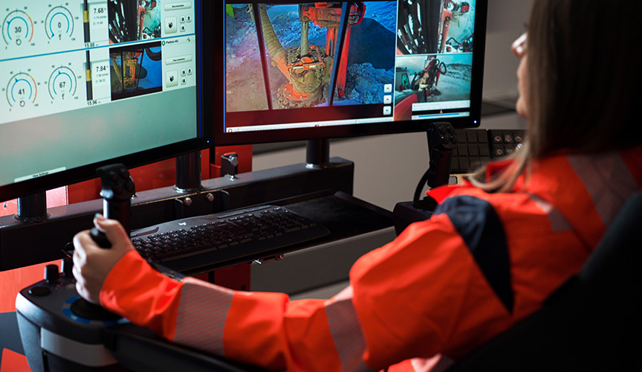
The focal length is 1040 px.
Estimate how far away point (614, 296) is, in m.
1.206
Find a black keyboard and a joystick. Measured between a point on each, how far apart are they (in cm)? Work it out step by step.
Black keyboard: at (224, 236), depth ≈ 182.9 cm
Joystick: at (111, 210), depth ≈ 162.9 cm
Offset across the image ≈ 16.7 cm
Depth offset = 182.9 - 162.9 = 20.0 cm
Distance = √(offset across the image² + depth offset²) = √(16.7² + 20.0²) = 26.1 cm
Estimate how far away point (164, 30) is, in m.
1.786
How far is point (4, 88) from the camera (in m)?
1.562
